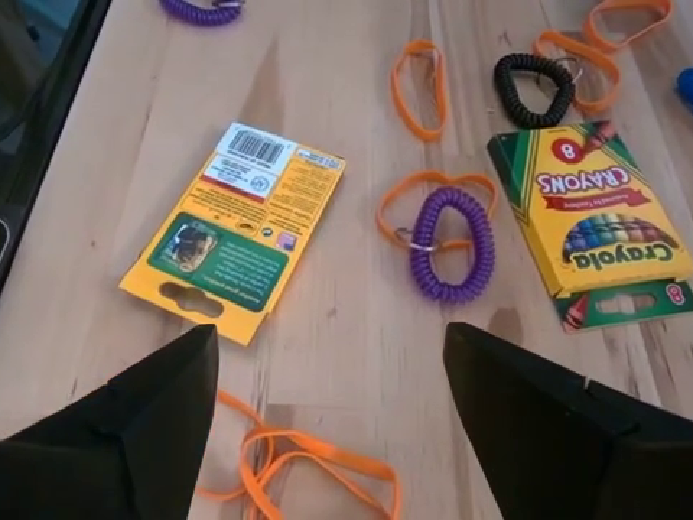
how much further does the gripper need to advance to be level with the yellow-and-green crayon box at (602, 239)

Roughly 12.6 cm.

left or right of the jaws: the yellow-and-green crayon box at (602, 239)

Confirmed: right.

